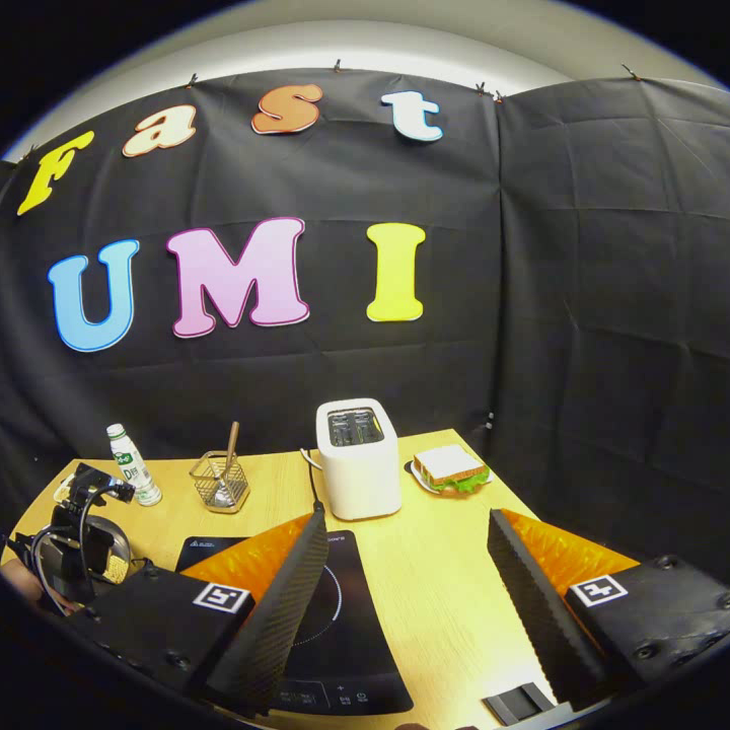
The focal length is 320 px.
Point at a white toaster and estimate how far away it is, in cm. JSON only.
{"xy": [354, 427], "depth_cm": 56.4}
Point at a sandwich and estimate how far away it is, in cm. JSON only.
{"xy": [453, 472], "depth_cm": 55.9}
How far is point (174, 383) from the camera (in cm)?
74.9
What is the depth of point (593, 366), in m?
0.791
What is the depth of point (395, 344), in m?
0.977
